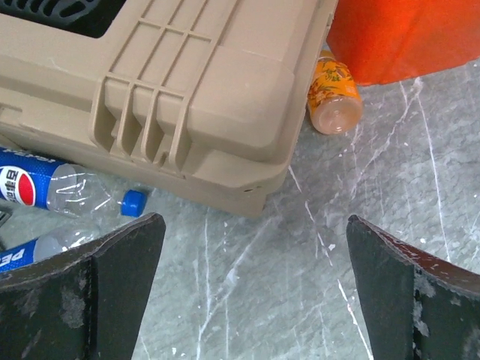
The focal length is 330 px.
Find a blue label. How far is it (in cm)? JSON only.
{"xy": [13, 172], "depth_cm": 33.7}
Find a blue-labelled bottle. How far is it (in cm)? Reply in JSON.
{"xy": [61, 239], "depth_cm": 32.0}
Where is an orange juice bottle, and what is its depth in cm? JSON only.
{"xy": [335, 105], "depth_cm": 37.8}
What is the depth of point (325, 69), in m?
0.404
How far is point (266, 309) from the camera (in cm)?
35.5
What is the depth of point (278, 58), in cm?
21.0
